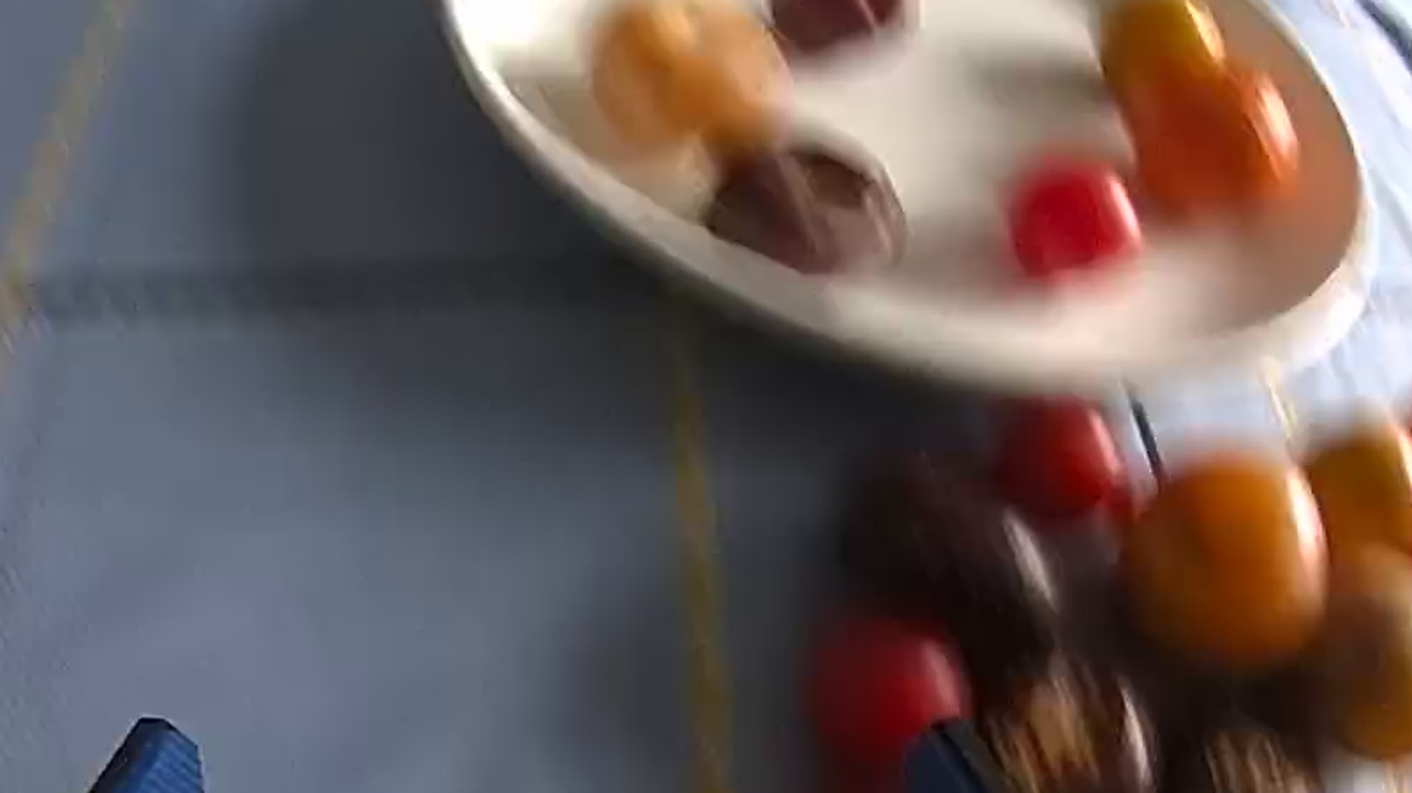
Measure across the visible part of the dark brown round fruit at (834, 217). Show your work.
Physical size: about 4.0 cm
Endpoints: (723, 172), (901, 244)
Size in the image = sqrt((901 - 723)^2 + (244 - 172)^2) = 192 px
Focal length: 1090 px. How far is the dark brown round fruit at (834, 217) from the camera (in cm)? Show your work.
Distance from the camera = focal length * physical size / size in the image = 1090 * 4.0 / 192 = 22.7 cm
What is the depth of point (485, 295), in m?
0.24
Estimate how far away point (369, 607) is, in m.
0.20
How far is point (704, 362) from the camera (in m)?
0.23
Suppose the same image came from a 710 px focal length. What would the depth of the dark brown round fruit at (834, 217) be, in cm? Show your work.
Distance from the camera = focal length * physical size / size in the image = 710 * 4.0 / 192 = 14.8 cm
